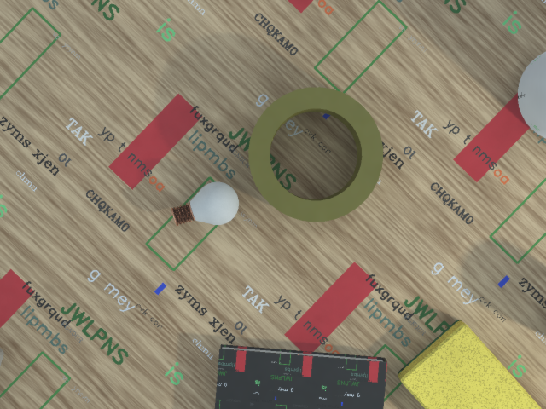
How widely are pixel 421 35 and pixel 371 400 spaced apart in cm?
31.7

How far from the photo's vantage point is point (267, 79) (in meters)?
0.89

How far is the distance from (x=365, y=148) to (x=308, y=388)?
21.1 cm

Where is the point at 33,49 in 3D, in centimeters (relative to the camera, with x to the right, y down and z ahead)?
(-20.7, -13.4, 88.9)

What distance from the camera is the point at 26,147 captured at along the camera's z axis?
0.89m

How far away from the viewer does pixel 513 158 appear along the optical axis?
2.926 feet

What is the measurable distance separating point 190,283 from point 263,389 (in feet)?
0.37

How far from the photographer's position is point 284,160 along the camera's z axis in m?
0.89

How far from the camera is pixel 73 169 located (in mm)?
892

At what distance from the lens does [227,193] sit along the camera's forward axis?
0.86 meters

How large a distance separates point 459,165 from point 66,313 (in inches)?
14.43

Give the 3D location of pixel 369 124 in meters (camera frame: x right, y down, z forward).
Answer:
(0.080, -0.066, 0.843)

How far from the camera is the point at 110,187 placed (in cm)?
89.3

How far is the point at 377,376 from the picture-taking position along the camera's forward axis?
876 millimetres

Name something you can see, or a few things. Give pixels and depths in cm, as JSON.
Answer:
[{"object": "bulb", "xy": [209, 205], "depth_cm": 85.7}]
